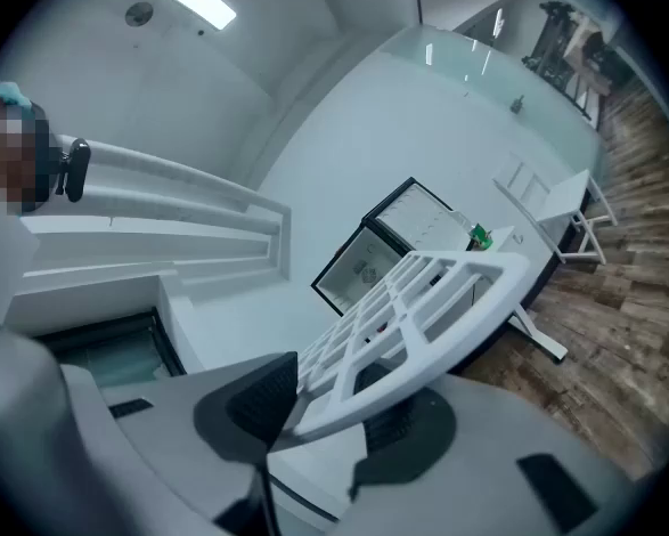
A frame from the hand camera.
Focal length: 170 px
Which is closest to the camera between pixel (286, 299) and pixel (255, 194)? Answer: pixel (255, 194)
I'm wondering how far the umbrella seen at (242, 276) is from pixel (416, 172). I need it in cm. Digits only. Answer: Not in view
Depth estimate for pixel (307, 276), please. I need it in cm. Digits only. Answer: 149.8
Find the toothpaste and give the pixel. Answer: Not found
